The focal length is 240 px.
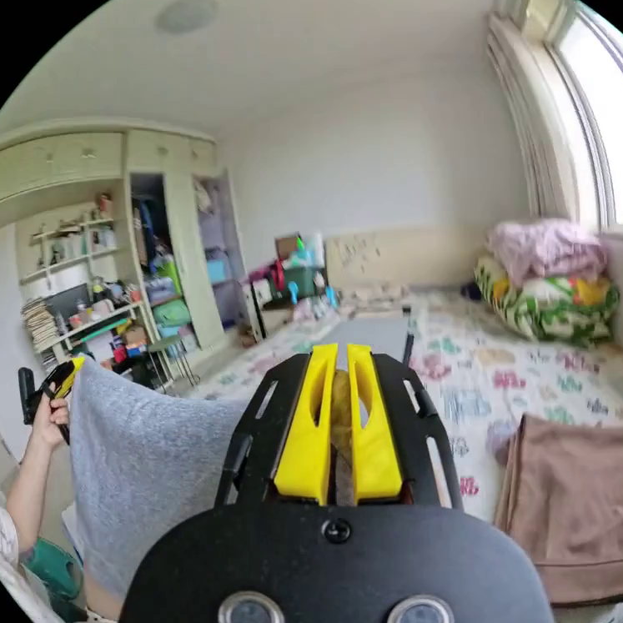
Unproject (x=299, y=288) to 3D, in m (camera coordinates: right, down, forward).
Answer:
(-0.134, -0.267, 2.691)

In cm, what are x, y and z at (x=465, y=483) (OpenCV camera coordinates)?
(34.3, 37.5, 36.0)

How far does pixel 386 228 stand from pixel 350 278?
2.299ft

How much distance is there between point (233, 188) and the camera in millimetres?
3178

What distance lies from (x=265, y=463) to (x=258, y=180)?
11.588 ft

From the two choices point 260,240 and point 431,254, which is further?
point 260,240

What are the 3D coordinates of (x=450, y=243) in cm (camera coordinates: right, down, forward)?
(141.0, -75.5, 216.4)

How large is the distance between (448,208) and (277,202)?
2.03 m

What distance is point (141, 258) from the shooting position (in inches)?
96.19

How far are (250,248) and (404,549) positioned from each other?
3482 mm

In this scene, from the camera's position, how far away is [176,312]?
2.79m

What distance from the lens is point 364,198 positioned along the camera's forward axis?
97.78 inches

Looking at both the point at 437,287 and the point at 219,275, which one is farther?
the point at 219,275

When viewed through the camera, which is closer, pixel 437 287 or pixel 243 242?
pixel 437 287

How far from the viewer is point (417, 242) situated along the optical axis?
2.32 m

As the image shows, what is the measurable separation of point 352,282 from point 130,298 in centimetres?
258.6

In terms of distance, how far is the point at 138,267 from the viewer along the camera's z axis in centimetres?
238.4

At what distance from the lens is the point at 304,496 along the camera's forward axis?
52 millimetres

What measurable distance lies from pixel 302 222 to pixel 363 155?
1062 mm

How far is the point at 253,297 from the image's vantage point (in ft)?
9.54

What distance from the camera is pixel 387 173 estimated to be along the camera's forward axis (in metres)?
2.29
